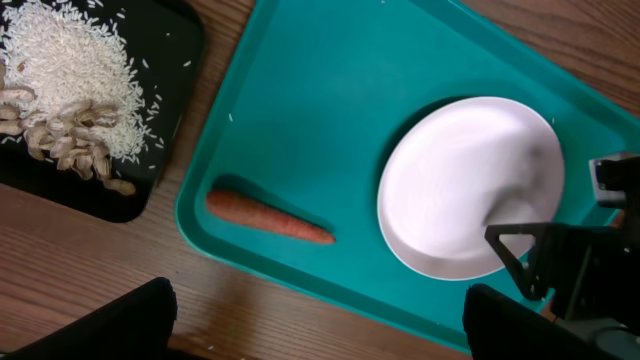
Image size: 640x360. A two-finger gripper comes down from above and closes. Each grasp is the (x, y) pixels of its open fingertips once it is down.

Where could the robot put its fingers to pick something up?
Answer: [[266, 233], [281, 195]]

